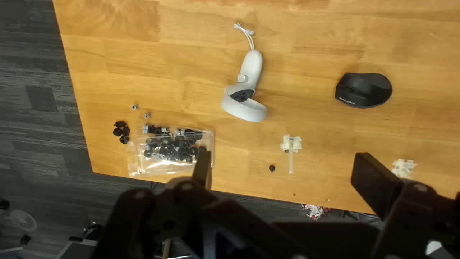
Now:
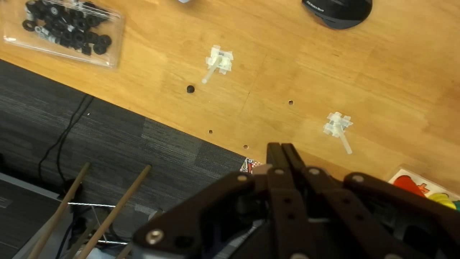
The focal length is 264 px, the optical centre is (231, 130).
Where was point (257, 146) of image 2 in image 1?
[336, 197]
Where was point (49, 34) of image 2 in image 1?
[163, 156]
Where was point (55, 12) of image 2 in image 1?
[166, 142]
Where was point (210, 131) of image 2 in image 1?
[294, 194]
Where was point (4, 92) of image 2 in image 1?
[96, 176]
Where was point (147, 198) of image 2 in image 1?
hidden
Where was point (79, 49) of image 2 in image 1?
[184, 160]
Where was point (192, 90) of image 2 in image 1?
[273, 168]
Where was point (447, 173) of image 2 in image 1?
out of view
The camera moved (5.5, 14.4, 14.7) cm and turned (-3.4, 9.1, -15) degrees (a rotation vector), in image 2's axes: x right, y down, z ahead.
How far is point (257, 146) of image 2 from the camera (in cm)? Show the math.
Same point in image 1: (336, 197)
Lens distortion: small
Corrected for the turn = (336, 197) rotated by (3.4, -9.1, 15) degrees = (272, 196)
Shift in y = 196 - 146 = 50 px
Pixels from centre = 196 - 130 = 66 px
Depth = (focal length * move down - pixels from centre * move ahead) / shift = (264 * 14.4 - 66 * 14.7) / 50 = (3801.6 - 970.2) / 50 = 2831.4 / 50 = 56.6 cm
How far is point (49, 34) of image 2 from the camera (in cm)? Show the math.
Same point in image 1: (163, 156)
Lens distortion: small
Corrected for the turn = (163, 156) rotated by (3.4, -9.1, 15) degrees = (114, 116)
Shift in y = 116 - 34 = 82 px
Pixels from centre = 116 - 130 = -14 px
Depth = (focal length * move down - pixels from centre * move ahead) / shift = (264 * 14.4 - (-14) * 14.7) / 82 = (3801.6 - (-205.8)) / 82 = 4007.4 / 82 = 48.9 cm
